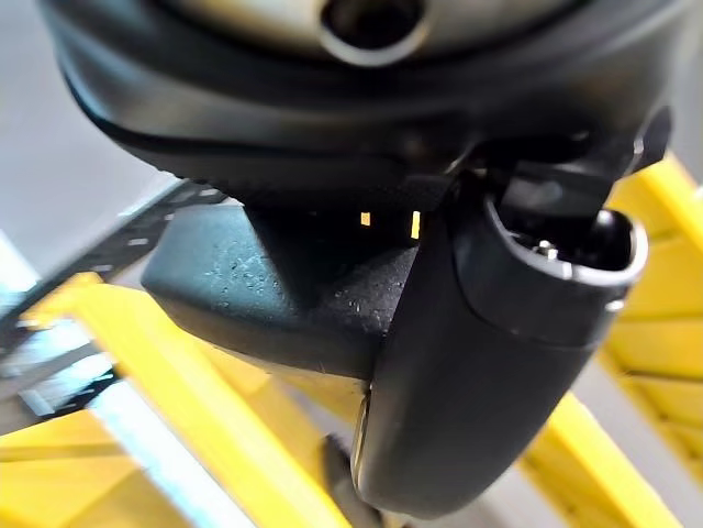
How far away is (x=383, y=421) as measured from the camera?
0.08 metres

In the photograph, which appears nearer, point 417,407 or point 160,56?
point 160,56

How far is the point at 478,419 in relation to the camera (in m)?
0.07

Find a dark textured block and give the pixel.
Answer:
(276, 290)

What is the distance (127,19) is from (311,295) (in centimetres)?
5.5

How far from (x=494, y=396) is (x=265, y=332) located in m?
0.05

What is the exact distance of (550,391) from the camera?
6.4cm

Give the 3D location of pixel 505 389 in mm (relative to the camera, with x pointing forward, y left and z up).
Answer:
(64, -27, -21)

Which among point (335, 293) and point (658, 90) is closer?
point (658, 90)

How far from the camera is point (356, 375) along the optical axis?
79 millimetres

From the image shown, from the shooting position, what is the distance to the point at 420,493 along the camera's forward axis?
0.279 feet

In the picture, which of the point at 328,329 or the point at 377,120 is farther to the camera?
the point at 328,329

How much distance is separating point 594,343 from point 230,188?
0.250 feet

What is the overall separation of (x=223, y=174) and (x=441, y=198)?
40 millimetres

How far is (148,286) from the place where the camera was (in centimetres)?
9.5

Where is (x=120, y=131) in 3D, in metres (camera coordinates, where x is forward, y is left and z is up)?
(0.056, 0.041, 0.025)

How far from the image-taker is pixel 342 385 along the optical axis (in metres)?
0.09

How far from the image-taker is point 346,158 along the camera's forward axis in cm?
5.3
